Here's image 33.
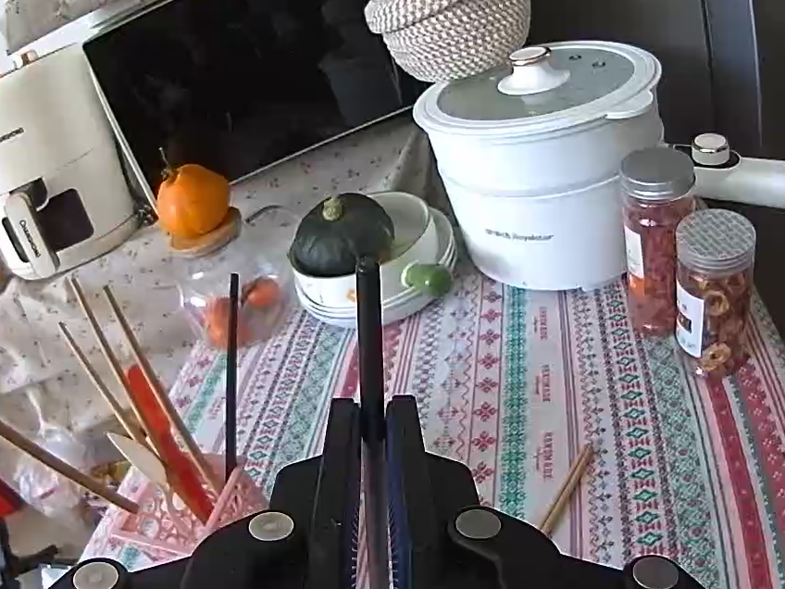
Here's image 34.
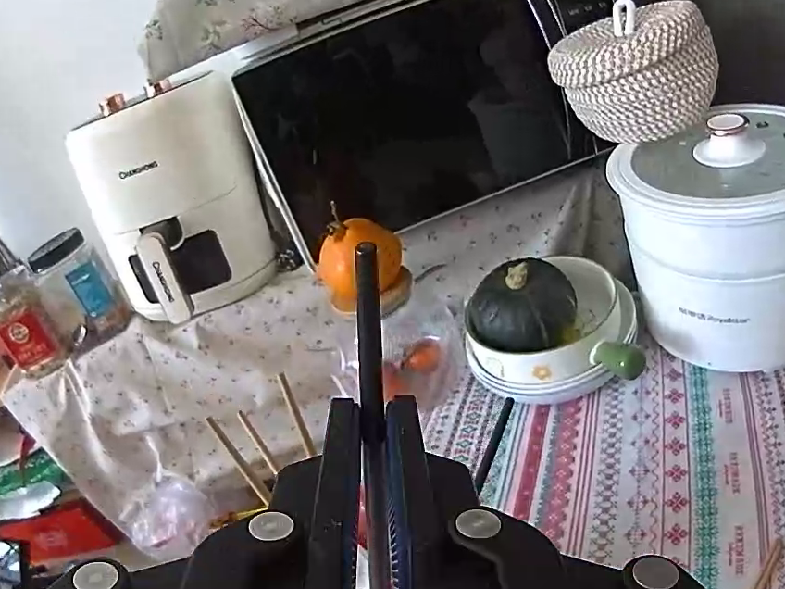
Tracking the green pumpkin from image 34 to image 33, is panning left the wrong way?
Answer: no
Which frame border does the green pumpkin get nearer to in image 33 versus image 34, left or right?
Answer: left
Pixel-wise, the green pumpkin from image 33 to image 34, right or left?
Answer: right
